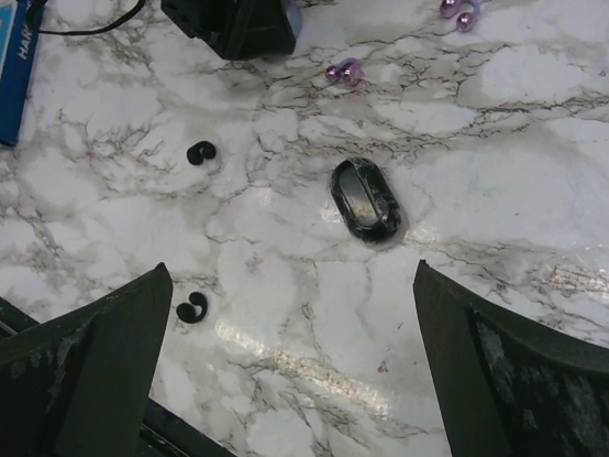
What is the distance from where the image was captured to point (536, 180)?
0.919 ft

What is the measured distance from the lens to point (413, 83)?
12.87 inches

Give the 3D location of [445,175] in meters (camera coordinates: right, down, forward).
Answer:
(0.100, -0.038, 0.305)

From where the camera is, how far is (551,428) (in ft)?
0.220

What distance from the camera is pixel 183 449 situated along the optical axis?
1.164 feet

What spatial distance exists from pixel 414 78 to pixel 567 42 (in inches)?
4.08

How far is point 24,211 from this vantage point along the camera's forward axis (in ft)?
1.603

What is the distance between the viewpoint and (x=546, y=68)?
0.290 metres

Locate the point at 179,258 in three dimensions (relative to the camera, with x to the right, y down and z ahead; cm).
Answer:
(-11.2, 2.6, 38.7)

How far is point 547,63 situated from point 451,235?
0.444ft

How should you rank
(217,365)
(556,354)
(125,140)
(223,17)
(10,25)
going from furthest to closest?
(10,25), (125,140), (217,365), (223,17), (556,354)

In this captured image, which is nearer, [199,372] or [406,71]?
[406,71]

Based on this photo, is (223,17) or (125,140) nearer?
(223,17)

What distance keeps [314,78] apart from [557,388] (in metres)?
0.336

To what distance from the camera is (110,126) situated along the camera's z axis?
45.6 cm

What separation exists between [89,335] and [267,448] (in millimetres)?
268

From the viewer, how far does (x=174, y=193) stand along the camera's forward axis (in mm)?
403

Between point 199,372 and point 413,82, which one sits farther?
point 199,372

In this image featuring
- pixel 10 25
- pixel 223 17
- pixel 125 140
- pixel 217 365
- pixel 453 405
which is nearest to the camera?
pixel 453 405

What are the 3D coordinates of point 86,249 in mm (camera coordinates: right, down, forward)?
(-221, 21, 438)

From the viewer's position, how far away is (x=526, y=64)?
11.63 inches

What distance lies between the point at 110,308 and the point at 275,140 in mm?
279

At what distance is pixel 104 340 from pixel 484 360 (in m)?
0.086
